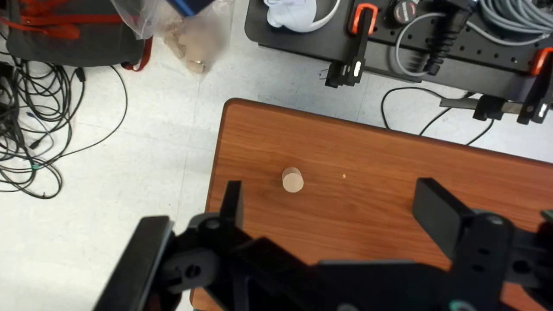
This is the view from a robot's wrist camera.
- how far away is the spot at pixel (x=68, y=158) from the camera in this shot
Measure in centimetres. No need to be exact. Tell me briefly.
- 128 cm from the camera.
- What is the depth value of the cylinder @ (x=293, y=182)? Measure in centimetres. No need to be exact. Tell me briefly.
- Estimated at 45 cm.
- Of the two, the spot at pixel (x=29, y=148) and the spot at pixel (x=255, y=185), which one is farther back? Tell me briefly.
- My answer is the spot at pixel (x=29, y=148).
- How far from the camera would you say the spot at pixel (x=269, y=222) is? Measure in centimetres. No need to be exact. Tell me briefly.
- That's 49 cm.
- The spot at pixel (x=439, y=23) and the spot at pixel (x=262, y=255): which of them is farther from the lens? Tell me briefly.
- The more distant is the spot at pixel (x=439, y=23).
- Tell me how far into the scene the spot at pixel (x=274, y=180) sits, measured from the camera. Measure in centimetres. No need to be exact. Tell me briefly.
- Somewhere near 48 cm.
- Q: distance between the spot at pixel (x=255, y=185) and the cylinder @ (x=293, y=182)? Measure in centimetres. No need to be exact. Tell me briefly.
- 6 cm or so.
